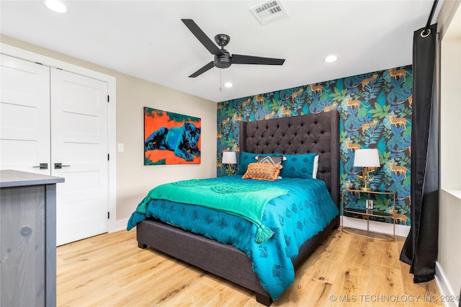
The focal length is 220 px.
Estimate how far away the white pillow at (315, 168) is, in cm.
326.8
